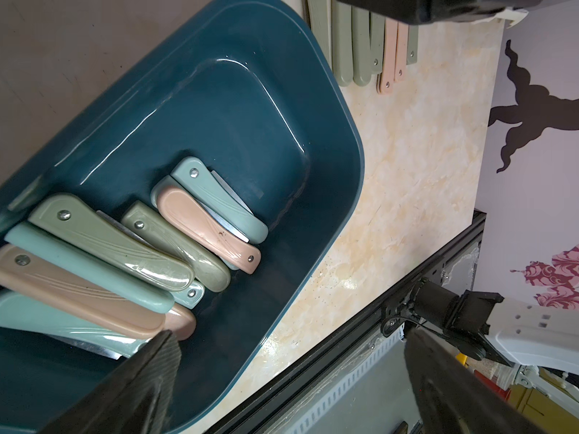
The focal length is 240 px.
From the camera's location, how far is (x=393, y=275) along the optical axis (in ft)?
1.374

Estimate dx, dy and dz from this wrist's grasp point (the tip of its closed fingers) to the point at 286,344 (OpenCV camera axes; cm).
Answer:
(-0.3, 9.9, 20.6)

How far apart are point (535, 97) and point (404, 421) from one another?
0.750 meters

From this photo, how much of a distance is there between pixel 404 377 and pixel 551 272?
0.411 m

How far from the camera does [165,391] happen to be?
94mm

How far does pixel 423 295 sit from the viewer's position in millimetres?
438

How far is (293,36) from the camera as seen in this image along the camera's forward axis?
0.470ft

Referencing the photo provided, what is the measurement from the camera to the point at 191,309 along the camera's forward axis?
0.203 metres

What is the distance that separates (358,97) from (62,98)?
0.250m

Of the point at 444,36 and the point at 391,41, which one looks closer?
the point at 391,41

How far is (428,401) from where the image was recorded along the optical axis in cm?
8.3

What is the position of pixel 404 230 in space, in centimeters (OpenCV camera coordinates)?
(19.0, 2.1, 40.5)

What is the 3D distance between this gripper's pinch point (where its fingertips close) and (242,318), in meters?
0.103

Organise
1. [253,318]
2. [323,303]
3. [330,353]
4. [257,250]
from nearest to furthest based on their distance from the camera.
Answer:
1. [253,318]
2. [257,250]
3. [323,303]
4. [330,353]

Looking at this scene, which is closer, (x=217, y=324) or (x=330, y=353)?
(x=217, y=324)

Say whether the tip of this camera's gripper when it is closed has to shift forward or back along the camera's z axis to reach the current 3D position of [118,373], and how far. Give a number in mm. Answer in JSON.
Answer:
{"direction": "back", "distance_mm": 21}

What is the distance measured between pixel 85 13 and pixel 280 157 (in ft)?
0.490

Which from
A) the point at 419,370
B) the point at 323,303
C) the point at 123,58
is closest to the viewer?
the point at 419,370

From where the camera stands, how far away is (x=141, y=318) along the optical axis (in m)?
0.162

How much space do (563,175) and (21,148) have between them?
81.1 cm

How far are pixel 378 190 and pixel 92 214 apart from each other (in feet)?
1.009

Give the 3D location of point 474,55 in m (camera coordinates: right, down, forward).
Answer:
(0.309, -0.253, 0.400)

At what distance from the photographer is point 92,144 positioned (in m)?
0.139

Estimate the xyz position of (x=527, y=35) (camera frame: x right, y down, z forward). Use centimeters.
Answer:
(48.4, -34.6, 48.7)

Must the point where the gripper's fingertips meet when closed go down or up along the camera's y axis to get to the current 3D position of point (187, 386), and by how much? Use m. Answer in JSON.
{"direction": "down", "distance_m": 0.059}

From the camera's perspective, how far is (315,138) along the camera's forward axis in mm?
215

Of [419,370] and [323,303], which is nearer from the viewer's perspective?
[419,370]
